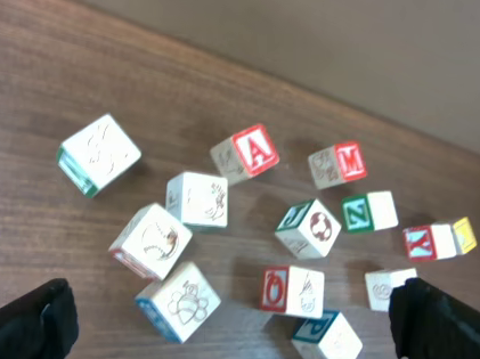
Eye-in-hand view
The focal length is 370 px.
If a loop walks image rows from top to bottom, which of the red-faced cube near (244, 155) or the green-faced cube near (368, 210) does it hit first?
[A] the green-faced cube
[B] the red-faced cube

B

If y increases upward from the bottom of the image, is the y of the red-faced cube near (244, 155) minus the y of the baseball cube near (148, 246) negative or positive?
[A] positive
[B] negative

A

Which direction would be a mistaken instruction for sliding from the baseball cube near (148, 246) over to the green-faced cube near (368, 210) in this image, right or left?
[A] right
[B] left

B

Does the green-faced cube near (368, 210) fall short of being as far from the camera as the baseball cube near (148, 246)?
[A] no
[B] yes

A

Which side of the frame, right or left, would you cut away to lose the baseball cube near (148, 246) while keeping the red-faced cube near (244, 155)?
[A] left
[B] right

A

